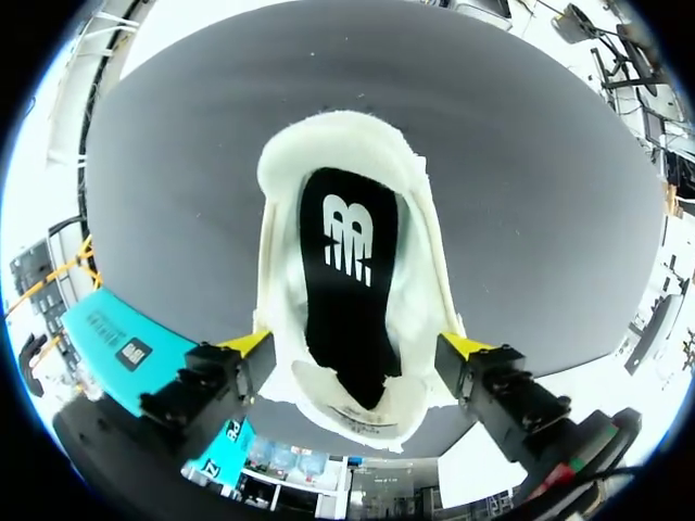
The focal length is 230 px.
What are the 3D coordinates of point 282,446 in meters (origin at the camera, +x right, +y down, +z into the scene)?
(-0.153, 0.420, 0.353)

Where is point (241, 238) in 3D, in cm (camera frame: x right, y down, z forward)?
(-10.0, -1.5, 18.9)

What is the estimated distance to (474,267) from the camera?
178 mm

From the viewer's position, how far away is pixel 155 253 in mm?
209

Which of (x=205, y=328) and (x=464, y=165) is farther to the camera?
(x=205, y=328)

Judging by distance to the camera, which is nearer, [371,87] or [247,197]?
[371,87]

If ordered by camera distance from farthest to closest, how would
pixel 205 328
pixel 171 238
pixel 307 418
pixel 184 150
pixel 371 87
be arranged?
pixel 307 418, pixel 205 328, pixel 171 238, pixel 184 150, pixel 371 87

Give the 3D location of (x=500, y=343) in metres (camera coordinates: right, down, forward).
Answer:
(0.166, 0.099, 0.205)

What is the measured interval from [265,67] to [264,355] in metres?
0.211

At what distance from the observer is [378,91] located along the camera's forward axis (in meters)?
0.138

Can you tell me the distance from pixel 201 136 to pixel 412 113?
18.6 centimetres

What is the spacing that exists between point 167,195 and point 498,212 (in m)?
0.322

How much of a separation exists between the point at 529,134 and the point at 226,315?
35.4 centimetres

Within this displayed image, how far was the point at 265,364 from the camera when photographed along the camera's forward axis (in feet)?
0.302

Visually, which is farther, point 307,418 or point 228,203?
point 307,418

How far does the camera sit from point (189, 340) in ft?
0.832

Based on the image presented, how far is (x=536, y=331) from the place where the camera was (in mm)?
197

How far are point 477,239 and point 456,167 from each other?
0.061 metres

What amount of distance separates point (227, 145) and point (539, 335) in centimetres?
39.2

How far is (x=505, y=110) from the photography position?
0.422 feet

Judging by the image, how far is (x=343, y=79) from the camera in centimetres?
13.6

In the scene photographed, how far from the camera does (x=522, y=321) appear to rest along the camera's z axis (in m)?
0.194

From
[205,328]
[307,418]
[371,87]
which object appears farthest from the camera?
[307,418]
